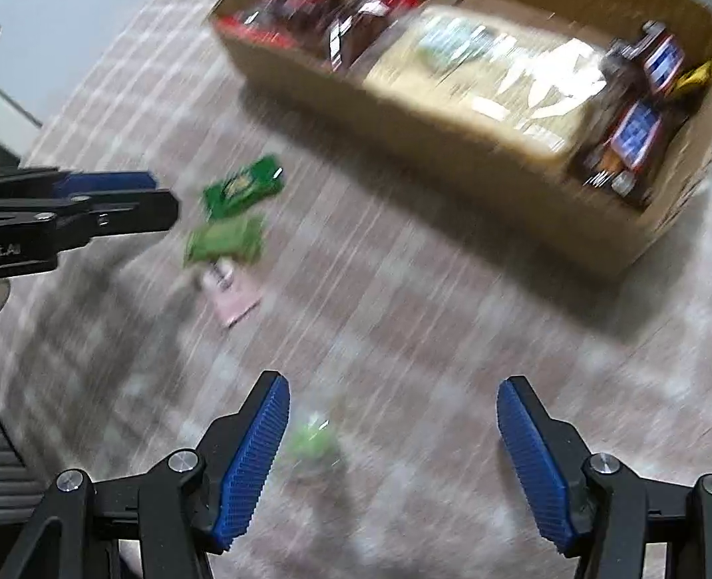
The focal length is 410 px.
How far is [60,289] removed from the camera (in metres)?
0.236

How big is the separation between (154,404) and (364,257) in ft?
0.439

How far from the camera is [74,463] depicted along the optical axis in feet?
0.642

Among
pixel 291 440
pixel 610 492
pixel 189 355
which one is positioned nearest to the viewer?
pixel 610 492

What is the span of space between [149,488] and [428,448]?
0.382ft

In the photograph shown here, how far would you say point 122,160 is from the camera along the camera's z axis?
0.255 m

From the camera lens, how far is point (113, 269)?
0.225m

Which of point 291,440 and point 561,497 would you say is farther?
point 291,440

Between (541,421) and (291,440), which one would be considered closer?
(541,421)

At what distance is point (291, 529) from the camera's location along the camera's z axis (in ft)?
0.523

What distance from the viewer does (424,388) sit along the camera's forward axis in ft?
0.540

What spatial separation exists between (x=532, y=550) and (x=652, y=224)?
134 millimetres

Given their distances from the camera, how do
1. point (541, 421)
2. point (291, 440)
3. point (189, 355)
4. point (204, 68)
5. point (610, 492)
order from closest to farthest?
point (610, 492) < point (541, 421) < point (291, 440) < point (189, 355) < point (204, 68)

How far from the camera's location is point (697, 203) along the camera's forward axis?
0.152 metres

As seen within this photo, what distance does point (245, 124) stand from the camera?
0.231 metres

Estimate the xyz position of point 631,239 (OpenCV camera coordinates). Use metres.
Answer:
(0.088, -0.015, 0.110)

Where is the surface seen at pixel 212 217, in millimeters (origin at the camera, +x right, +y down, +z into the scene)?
(-79, -39, 213)

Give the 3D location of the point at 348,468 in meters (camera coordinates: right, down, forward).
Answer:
(-0.004, 0.075, 0.162)

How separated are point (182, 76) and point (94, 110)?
0.107 metres

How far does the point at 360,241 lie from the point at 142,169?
170 mm

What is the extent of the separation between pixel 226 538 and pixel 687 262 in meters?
0.208

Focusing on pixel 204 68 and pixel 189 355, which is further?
pixel 204 68

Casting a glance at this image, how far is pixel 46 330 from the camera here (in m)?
0.230
